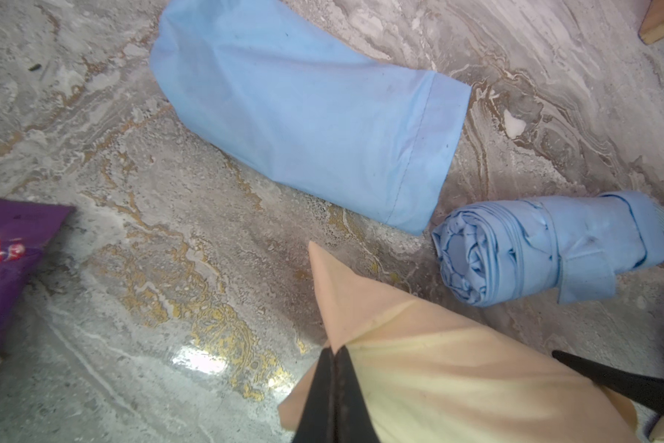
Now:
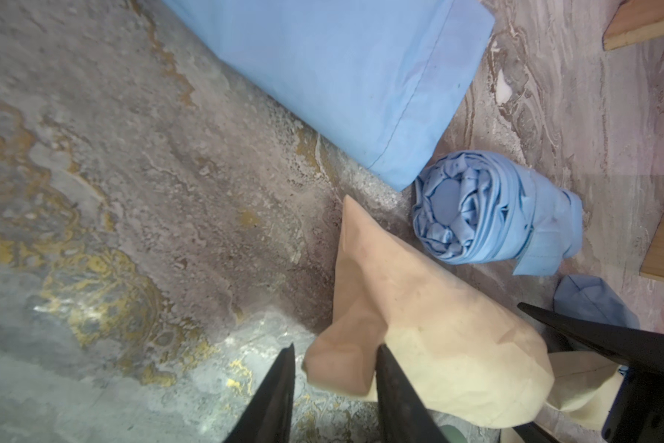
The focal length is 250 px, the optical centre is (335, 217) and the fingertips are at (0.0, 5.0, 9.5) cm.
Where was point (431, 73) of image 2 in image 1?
[420, 143]
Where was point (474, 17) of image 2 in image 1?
[451, 91]
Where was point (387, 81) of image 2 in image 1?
[384, 160]
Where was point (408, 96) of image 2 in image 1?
[404, 165]
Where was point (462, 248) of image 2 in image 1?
[479, 294]
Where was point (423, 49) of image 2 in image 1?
[410, 129]
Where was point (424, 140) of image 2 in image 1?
[427, 192]
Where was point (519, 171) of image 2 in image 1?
[517, 214]
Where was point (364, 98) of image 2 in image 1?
[369, 176]
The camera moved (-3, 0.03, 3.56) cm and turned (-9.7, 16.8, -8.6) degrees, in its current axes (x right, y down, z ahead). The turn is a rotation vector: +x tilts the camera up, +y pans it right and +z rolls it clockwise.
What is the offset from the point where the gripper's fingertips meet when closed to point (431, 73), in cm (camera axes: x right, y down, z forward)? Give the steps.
Match in image 1: (420, 143)
Lens distortion: small
With the camera's turn undone = (420, 143) rotated by (9.7, -16.8, 8.6) degrees = (360, 109)
Parallax in x = 360 - 431 = -71 px
Pixels from centre = 360 - 335 = 25 px
Depth = (focal length · move right - pixels from centre · move ahead) / parallax = (250 · (-3) - 25 · 3.56) / (-71) = (-750 - 89) / (-71) = -839 / (-71) = 11.8 cm
Right of the camera ≈ 4.5 cm
Down from the camera ≈ -6.4 cm
Offset = (right, down, depth) - fingertips = (4.5, -6.4, 11.8) - (0.0, 5.0, 9.5) = (4.5, -11.4, 2.3) cm
Between the fingers? no
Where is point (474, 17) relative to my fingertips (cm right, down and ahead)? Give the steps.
Match in image 1: (451, 91)
Lens distortion: small
With the camera's turn undone = (451, 91) rotated by (9.7, -16.8, 8.6) degrees = (397, 63)
Parallax in x = 397 - 474 = -77 px
Pixels from centre = 397 - 335 = 62 px
Depth = (focal length · move right - pixels from centre · move ahead) / parallax = (250 · (-3) - 62 · 3.56) / (-77) = (-750 - 220.72) / (-77) = -970.72 / (-77) = 12.6 cm
Right of the camera ≈ 7.0 cm
Down from the camera ≈ -9.5 cm
Offset = (right, down, depth) - fingertips = (7.0, -9.5, 12.6) - (0.0, 5.0, 9.5) = (7.0, -14.5, 3.1) cm
Between the fingers? no
